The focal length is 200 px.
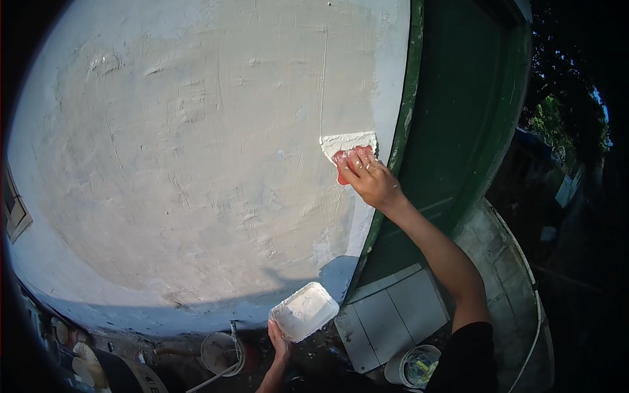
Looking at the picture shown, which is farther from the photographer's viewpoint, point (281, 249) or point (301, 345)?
point (301, 345)

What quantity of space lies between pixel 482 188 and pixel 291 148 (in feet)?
4.367

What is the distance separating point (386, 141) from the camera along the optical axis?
0.434 meters

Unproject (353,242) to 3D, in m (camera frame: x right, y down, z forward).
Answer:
(0.145, 0.162, 0.693)

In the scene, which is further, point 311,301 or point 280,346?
point 311,301

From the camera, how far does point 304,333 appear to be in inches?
17.63

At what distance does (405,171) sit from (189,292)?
96.5 cm

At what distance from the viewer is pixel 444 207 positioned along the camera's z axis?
43.74 inches

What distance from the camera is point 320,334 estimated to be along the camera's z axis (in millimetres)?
1290

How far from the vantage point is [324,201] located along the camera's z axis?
49.8cm

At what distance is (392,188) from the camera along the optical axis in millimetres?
335

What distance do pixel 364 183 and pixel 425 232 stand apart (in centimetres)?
14.5

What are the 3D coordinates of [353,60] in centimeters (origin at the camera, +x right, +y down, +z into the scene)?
(7.2, -23.9, 28.7)

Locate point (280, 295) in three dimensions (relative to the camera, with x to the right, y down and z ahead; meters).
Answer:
(-0.141, 0.439, 0.811)

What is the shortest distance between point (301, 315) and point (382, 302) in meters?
1.235

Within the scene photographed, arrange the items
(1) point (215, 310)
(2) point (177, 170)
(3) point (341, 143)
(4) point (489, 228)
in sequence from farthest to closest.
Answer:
(4) point (489, 228) > (1) point (215, 310) > (3) point (341, 143) > (2) point (177, 170)

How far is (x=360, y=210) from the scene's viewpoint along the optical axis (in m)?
0.574

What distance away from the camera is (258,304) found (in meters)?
0.814

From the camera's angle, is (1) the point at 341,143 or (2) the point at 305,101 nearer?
(2) the point at 305,101

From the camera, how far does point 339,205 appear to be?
525 millimetres

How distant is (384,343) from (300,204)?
57.49 inches

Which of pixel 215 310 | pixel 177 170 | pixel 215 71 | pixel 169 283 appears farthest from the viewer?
pixel 215 310

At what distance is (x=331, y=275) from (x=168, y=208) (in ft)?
2.289
